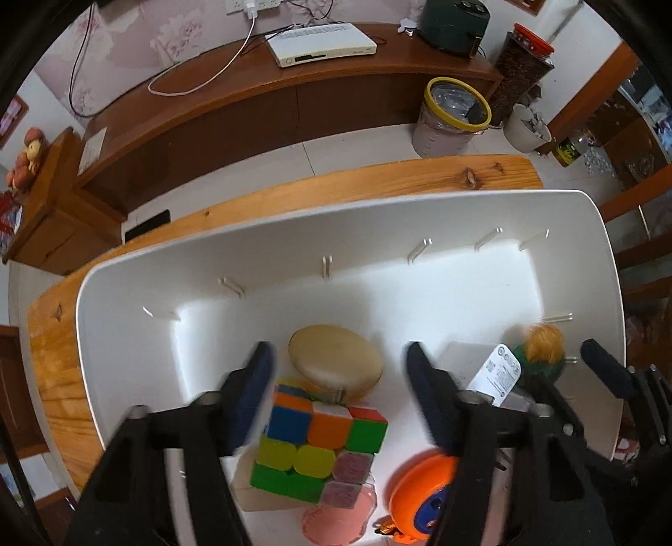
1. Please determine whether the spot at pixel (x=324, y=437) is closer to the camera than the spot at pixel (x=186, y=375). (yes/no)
yes
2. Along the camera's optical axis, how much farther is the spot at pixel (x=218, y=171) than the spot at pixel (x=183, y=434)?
82.9 cm
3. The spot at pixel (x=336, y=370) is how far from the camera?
13.6 cm
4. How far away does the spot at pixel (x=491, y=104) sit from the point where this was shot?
86.5 cm
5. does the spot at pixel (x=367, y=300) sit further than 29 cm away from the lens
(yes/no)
no
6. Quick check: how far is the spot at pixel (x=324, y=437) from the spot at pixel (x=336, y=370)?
4.2 cm
